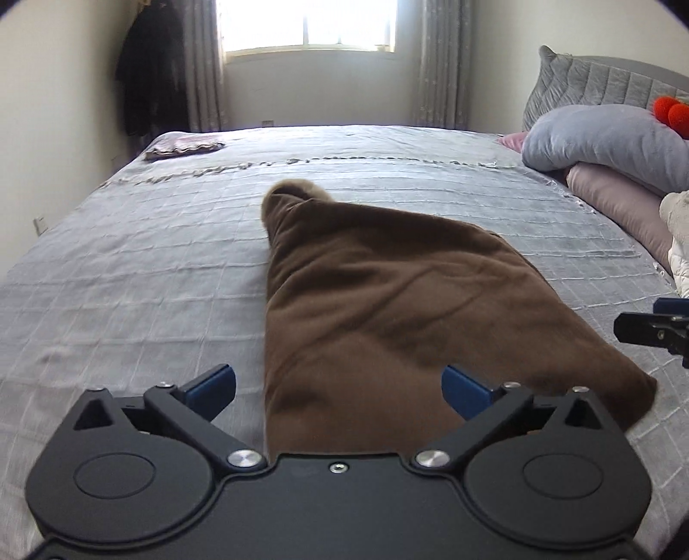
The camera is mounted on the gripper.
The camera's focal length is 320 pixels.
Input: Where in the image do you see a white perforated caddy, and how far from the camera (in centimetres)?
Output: I can't tell, because I don't see any white perforated caddy.
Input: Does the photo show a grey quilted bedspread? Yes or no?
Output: Yes
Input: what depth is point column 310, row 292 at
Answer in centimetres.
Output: The camera depth at point column 310, row 292 is 28.0 cm.
